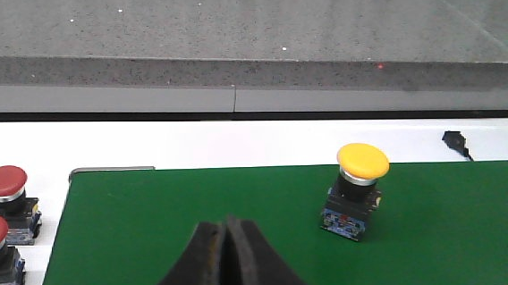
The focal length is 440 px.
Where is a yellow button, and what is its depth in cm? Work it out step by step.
Location: (361, 160)
Edges: (338, 161), (388, 161)
Size in the image = 388 − 338 = 50 px
Real size ≈ 3.7 cm
Depth = focal length × real size / size in the image = 440 × 3.7 / 50 = 32.6 cm
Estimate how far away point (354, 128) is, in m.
0.612
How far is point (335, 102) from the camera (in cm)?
61.7
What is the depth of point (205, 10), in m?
0.678
